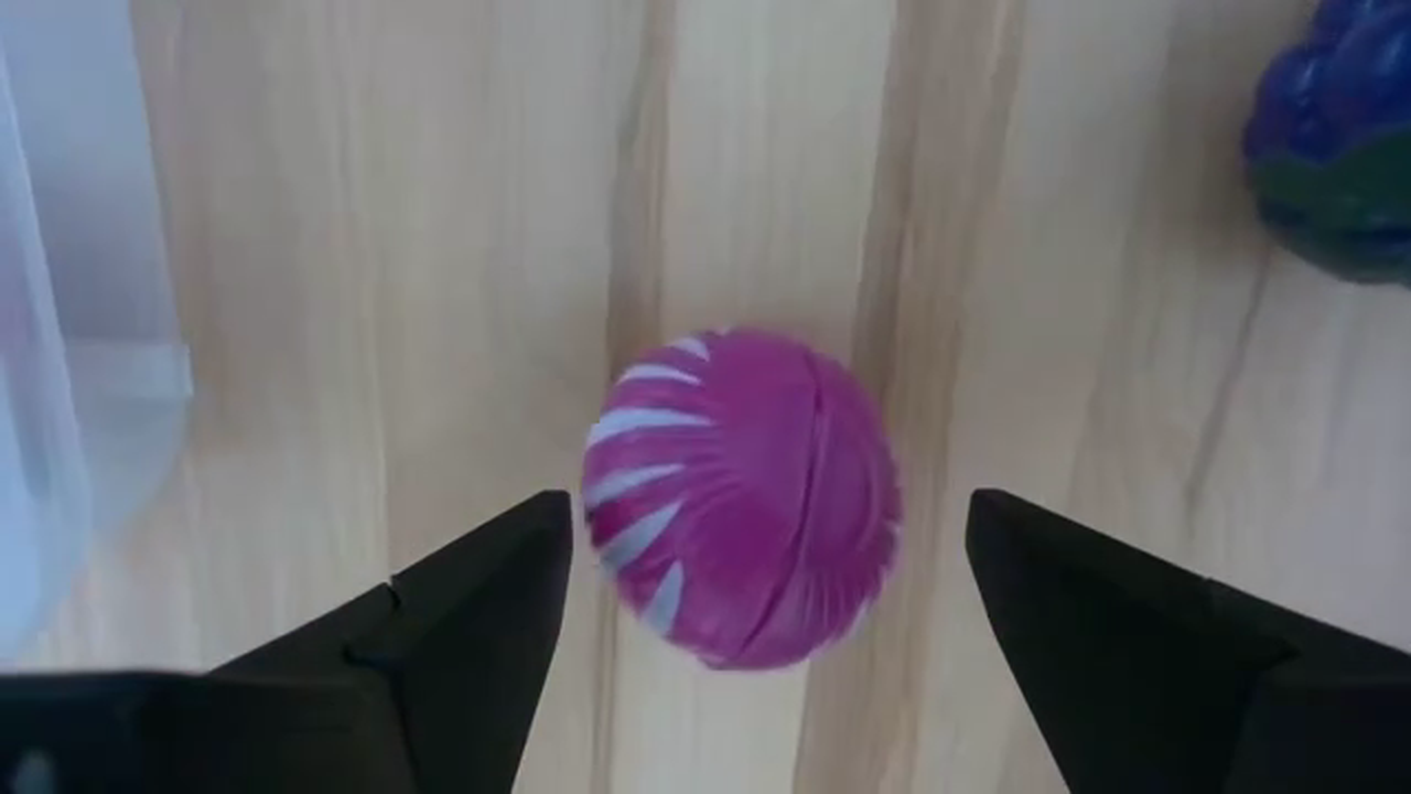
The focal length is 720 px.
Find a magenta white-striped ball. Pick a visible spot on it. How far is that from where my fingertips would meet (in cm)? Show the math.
Where the fingertips would meet: at (777, 529), depth ≈ 11.0 cm
Magenta white-striped ball: at (744, 499), depth ≈ 9.8 cm
Ahead = object depth − fingertip depth = 9.8 − 11.0 = -1.2 cm
Right of the fingertips ≈ -0.6 cm
Down from the fingertips ≈ -0.6 cm
Total distance = √(ahead² + right² + down²) = √((-1.2)² + (-0.6)² + (-0.6)²) = 1.5 cm
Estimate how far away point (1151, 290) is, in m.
0.129
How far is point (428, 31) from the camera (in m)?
0.127
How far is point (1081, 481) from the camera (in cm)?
13.9
